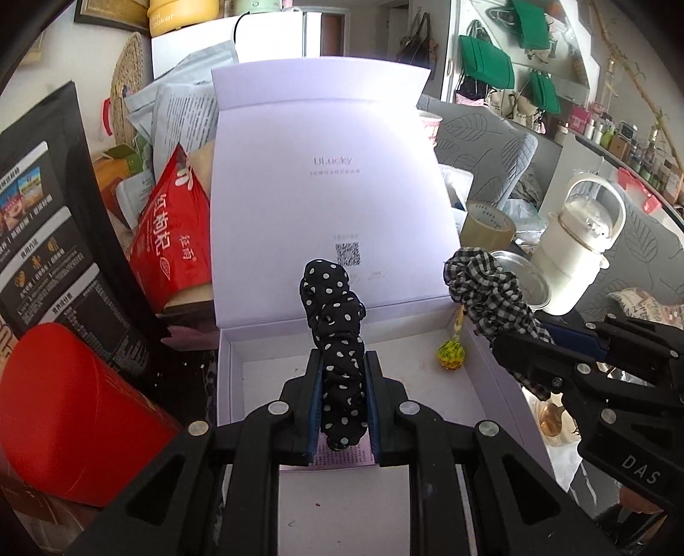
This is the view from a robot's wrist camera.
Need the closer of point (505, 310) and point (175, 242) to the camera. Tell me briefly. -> Point (505, 310), I think.
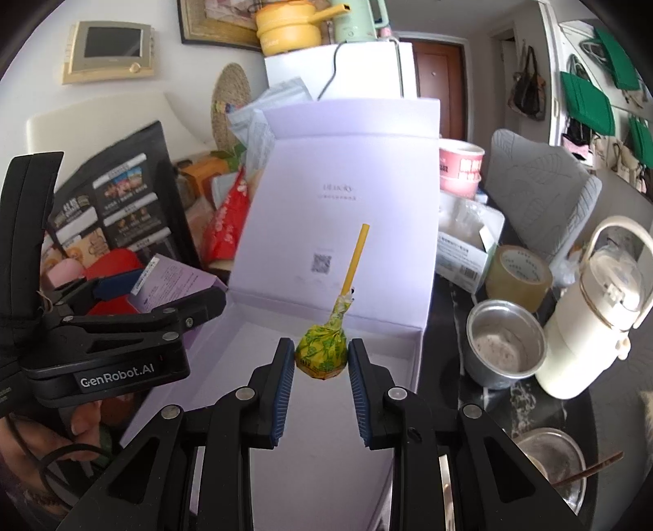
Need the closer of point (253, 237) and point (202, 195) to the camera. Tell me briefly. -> Point (253, 237), I think.
